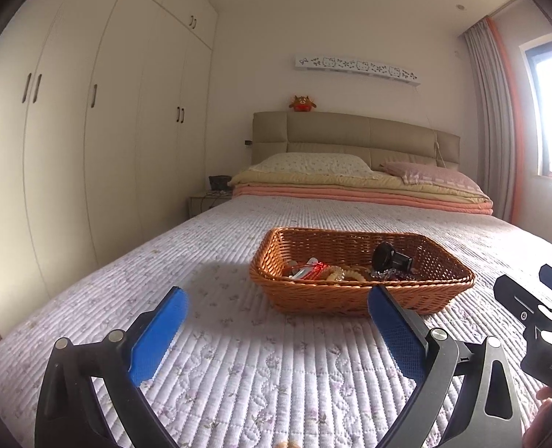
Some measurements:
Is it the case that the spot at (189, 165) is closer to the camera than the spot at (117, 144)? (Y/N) N
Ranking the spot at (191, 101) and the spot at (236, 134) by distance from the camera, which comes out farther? the spot at (236, 134)
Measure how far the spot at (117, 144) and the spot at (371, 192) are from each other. 1.42m
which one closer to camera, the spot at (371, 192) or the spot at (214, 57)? the spot at (371, 192)
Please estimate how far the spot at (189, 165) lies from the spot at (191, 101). 0.57m
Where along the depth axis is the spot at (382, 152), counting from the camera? 1.59m
